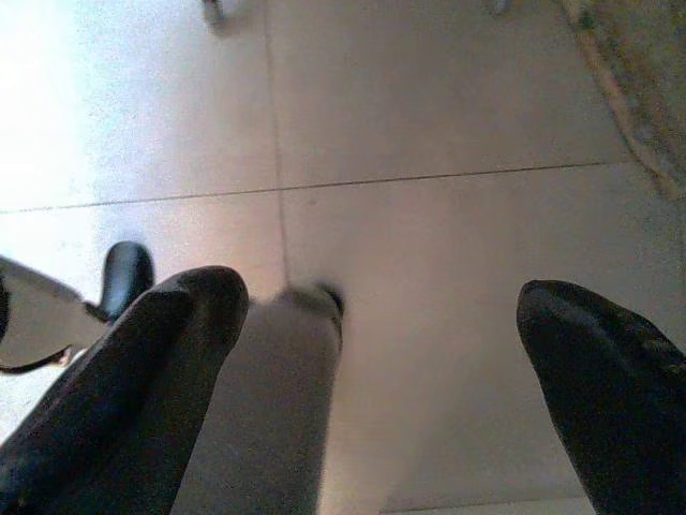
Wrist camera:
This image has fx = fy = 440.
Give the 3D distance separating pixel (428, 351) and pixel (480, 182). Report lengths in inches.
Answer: Approx. 9.7 in
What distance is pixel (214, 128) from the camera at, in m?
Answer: Approx. 0.603 m
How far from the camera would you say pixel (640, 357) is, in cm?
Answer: Approx. 6.5 cm
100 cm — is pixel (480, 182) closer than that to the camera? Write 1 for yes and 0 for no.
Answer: 1
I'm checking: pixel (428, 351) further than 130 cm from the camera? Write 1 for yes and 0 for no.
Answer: 0
